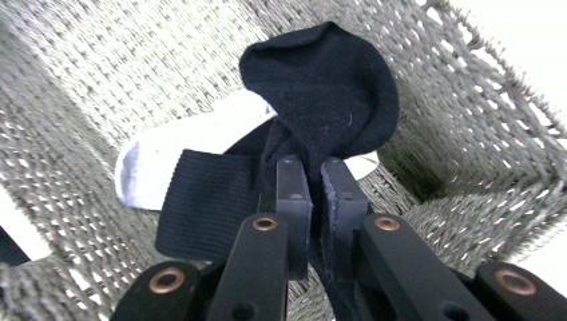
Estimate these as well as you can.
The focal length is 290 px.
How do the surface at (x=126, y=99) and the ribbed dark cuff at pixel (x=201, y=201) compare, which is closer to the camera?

the ribbed dark cuff at pixel (x=201, y=201)

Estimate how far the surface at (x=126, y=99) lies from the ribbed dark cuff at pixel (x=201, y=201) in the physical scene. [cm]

12.7 centimeters

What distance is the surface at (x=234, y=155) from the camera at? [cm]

19.7 centimeters

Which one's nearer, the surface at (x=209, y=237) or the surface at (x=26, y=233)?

the surface at (x=209, y=237)

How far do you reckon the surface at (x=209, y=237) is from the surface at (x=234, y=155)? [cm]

5.7 centimeters

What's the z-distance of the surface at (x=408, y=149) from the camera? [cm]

23.8 centimeters

